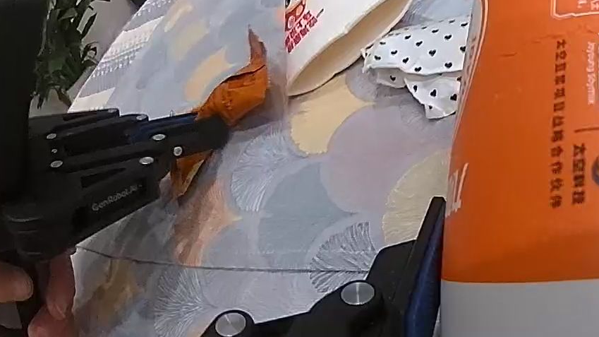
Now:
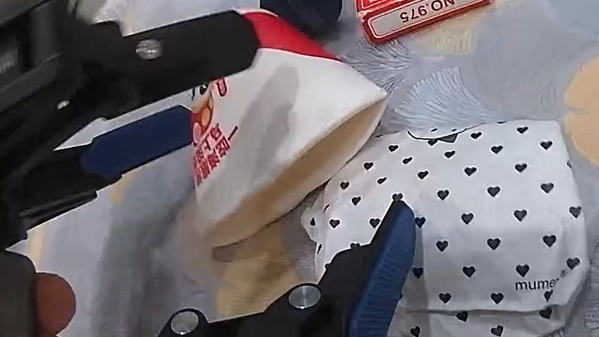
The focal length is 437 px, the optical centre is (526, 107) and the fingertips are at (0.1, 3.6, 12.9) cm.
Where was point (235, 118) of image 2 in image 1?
[321, 5]
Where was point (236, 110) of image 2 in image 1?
[322, 1]
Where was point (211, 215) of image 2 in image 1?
[298, 65]
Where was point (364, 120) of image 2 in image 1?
out of view
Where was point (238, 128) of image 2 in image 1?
[323, 9]
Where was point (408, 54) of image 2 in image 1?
out of view
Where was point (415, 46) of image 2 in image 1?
out of view
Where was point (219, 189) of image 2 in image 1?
[307, 45]
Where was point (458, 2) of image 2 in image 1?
out of view
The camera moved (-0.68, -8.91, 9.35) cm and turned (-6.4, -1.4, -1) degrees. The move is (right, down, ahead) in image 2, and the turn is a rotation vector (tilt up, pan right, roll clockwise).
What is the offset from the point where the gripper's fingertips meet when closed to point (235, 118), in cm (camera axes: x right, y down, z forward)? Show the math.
Match in image 1: (321, 5)
Lens distortion: too large to triangulate
Depth ≈ 12.5 cm
Right of the camera ≈ -10.0 cm
Down from the camera ≈ 0.4 cm
From the fingertips = (right, down, depth) − fingertips = (-10.0, 0.4, 12.5) − (0.1, 3.6, 12.9) = (-10.1, -3.2, -0.4) cm
Between the fingers? no
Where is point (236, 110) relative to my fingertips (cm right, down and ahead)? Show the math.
Match in image 1: (322, 1)
Lens distortion: too large to triangulate
Depth ≈ 12.6 cm
Right of the camera ≈ -10.0 cm
Down from the camera ≈ 0.1 cm
From the fingertips = (right, down, depth) − fingertips = (-10.0, 0.1, 12.6) − (0.1, 3.6, 12.9) = (-10.1, -3.5, -0.3) cm
Between the fingers? no
